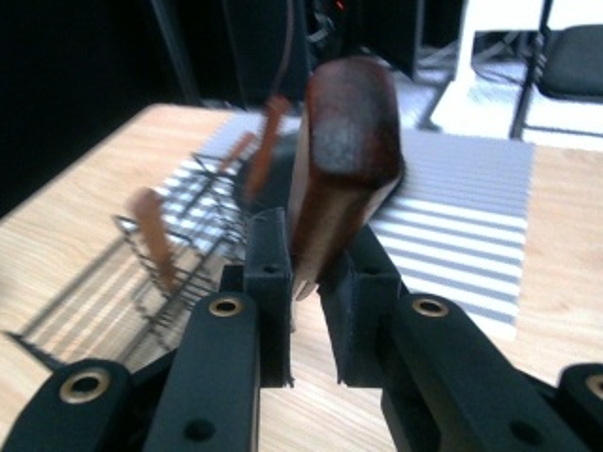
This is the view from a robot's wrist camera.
| the brown handle located at <349, 142> depth from viewpoint | 5.3cm. |
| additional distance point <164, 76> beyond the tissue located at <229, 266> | Not in frame. |
